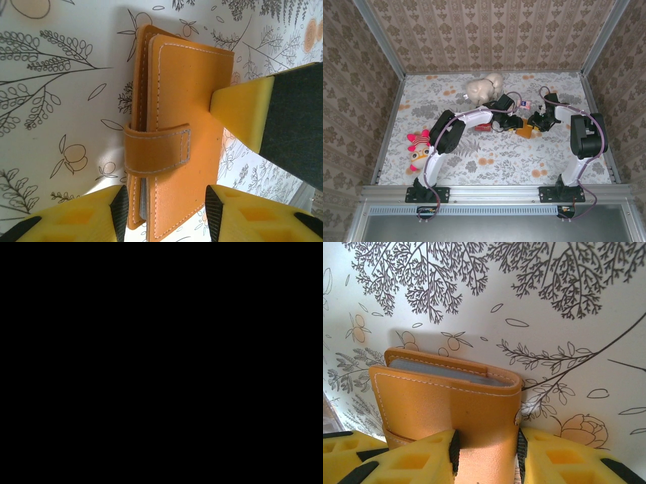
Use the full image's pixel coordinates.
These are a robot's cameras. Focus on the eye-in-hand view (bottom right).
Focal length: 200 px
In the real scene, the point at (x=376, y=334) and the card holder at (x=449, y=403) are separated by 70 millimetres, point to point.
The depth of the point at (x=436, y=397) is 87 millimetres.
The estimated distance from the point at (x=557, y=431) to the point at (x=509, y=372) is 33 millimetres.
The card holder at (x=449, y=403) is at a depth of 85 millimetres.
